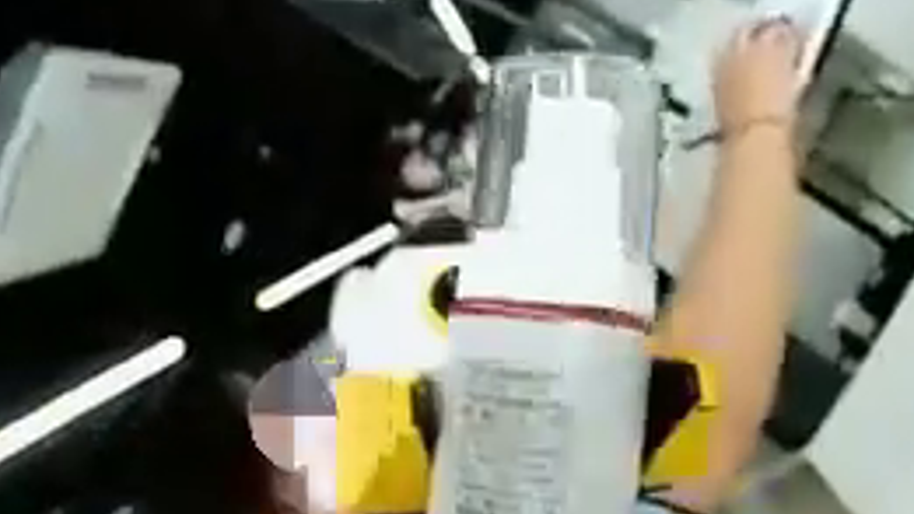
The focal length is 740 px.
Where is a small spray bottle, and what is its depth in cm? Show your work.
Position in the image: (537, 473)
Opposite edges: (442, 418), (637, 438)
Size in the image = √((637 − 442)² + (438 − 418)²) = 196 px
True size ≈ 2.8 cm
Depth = focal length × true size / size in the image = 740 × 2.8 / 196 = 10.6 cm
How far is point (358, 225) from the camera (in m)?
5.227
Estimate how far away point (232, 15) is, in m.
3.319
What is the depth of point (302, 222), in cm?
517.5
